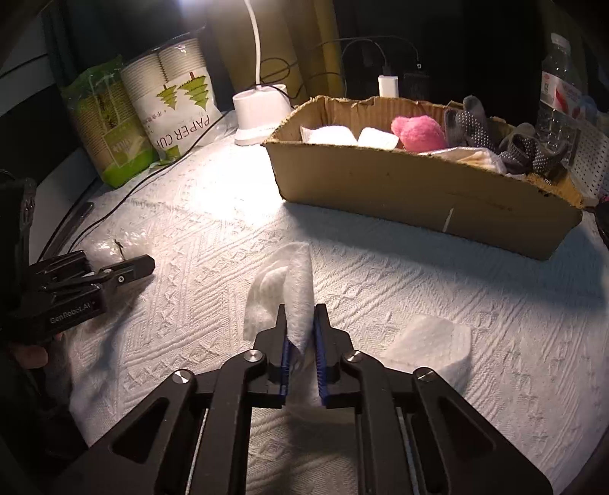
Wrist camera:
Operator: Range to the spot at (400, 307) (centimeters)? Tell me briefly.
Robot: The estimated depth of the spot at (400, 307) from the camera is 13.3 centimeters.
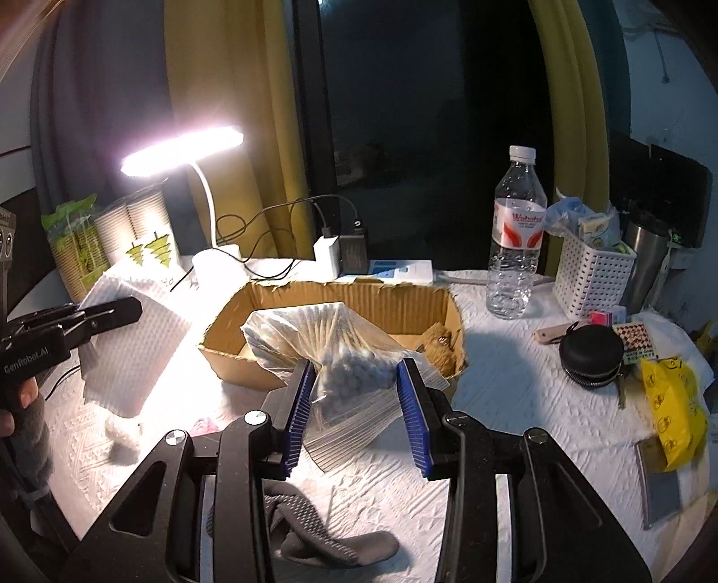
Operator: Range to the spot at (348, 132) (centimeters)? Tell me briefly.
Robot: The estimated depth of the spot at (348, 132) from the camera is 68.9 centimeters.
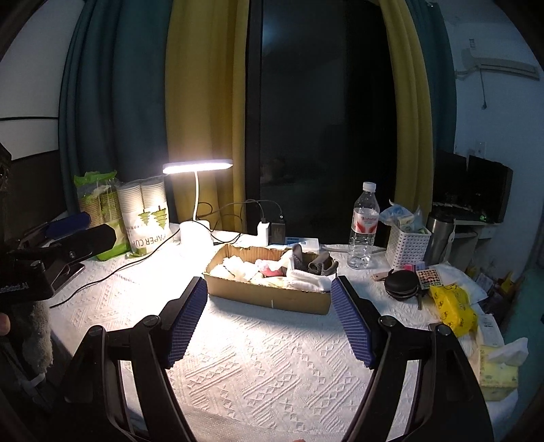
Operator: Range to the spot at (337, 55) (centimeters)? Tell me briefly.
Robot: The estimated depth of the spot at (337, 55) from the camera is 74.6 centimeters.
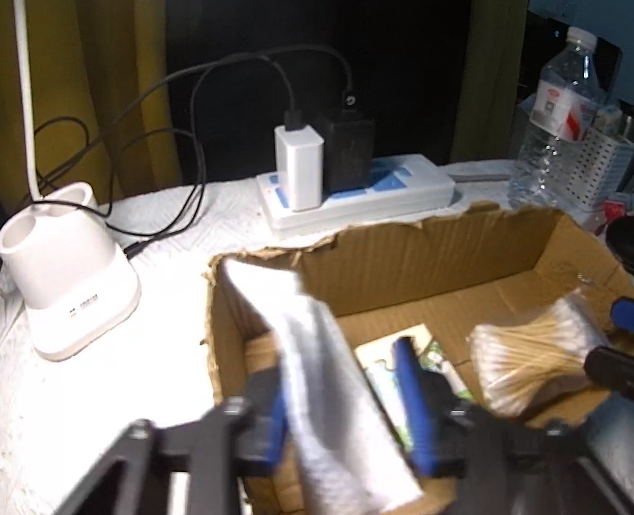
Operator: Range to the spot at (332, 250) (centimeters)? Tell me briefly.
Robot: The estimated depth of the spot at (332, 250) from the camera is 17.2 centimeters.
